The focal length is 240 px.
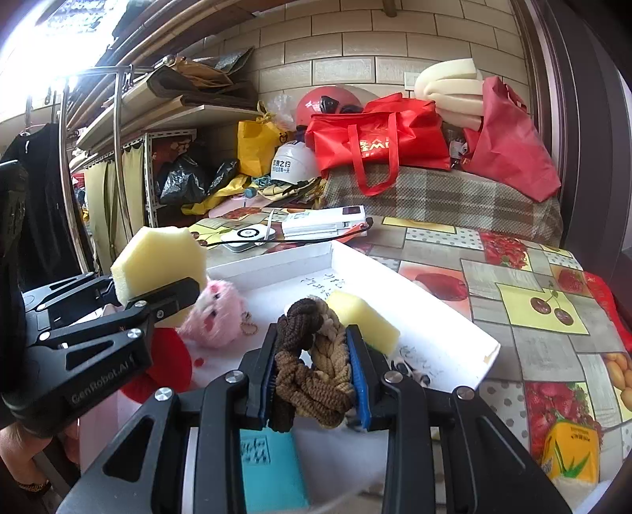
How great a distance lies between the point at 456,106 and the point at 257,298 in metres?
0.74

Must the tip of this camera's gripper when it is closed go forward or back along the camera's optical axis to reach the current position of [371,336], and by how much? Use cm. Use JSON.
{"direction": "forward", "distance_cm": 3.7}

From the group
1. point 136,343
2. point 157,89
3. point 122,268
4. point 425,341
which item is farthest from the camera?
point 157,89

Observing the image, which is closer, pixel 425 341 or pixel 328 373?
pixel 328 373

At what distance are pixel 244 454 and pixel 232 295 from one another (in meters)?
0.13

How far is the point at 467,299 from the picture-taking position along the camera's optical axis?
10.52 inches

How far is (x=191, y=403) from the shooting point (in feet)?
0.22

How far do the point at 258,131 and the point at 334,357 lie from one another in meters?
0.90

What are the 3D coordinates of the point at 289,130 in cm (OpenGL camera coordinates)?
(-9.1, 51.9, -81.2)

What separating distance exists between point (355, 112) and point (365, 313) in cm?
75.3

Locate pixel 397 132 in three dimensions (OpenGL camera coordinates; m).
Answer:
(0.213, 0.344, -0.524)

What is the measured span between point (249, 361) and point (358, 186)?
0.61 meters

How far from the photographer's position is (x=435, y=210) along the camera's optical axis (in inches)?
23.17

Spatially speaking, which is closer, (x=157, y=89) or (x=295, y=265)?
(x=295, y=265)

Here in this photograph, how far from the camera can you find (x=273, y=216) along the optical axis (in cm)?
56.7

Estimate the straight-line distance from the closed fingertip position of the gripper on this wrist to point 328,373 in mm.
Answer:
39

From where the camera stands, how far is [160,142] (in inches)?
32.13

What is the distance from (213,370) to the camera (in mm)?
183

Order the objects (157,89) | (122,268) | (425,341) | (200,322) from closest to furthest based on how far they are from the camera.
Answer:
(122,268)
(200,322)
(425,341)
(157,89)

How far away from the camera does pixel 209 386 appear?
0.232 feet

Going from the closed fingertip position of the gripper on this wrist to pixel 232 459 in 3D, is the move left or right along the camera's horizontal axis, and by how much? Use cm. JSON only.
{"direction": "left", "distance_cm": 2.1}

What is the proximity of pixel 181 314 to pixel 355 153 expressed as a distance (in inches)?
23.21

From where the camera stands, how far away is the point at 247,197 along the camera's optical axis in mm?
794

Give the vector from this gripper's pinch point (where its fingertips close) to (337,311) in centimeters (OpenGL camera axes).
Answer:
(1.5, 0.6, -3.9)

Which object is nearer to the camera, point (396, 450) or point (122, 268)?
point (396, 450)

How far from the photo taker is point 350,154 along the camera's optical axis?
1.948 ft

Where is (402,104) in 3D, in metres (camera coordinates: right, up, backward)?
(0.254, 0.465, -0.545)
